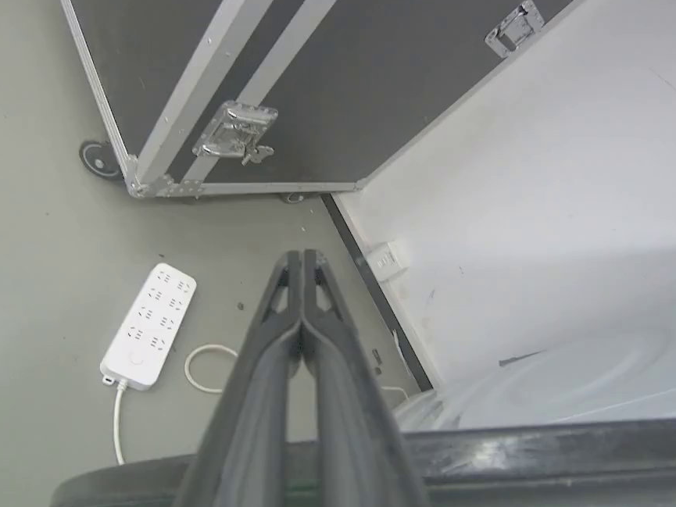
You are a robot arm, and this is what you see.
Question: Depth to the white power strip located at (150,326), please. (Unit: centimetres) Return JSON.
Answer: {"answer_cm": 70.8}

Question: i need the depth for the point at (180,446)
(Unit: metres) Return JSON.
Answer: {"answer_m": 0.651}

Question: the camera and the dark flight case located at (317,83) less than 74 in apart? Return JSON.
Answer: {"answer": true}

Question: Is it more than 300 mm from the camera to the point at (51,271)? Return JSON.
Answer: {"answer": true}

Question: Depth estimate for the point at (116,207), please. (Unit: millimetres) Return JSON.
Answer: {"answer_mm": 825}

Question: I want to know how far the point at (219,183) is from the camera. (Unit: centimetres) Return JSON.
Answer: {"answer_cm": 90.1}

